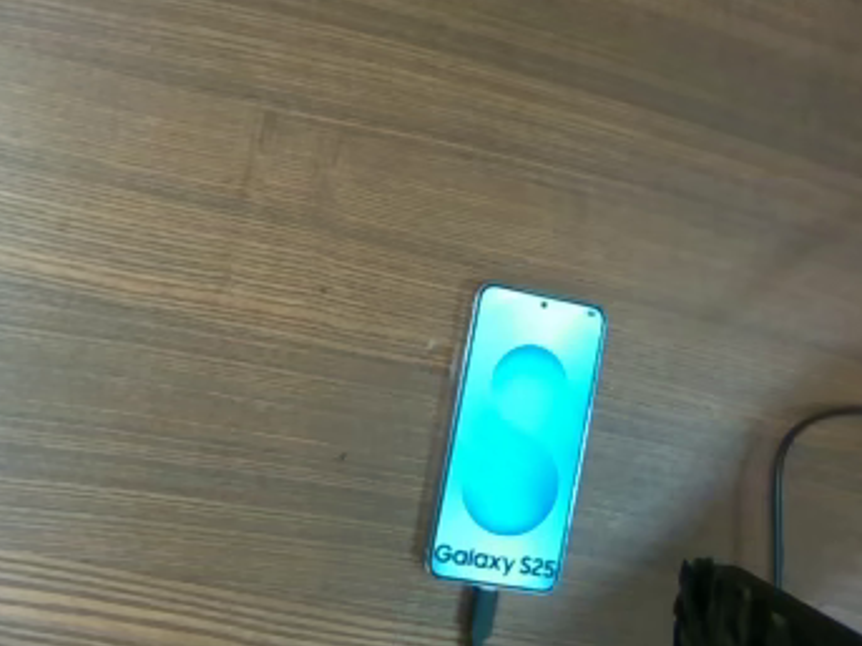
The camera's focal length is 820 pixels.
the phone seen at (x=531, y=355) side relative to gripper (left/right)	right
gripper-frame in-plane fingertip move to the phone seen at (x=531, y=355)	4 inches to the right, then 5 inches down
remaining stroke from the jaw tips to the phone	11 inches
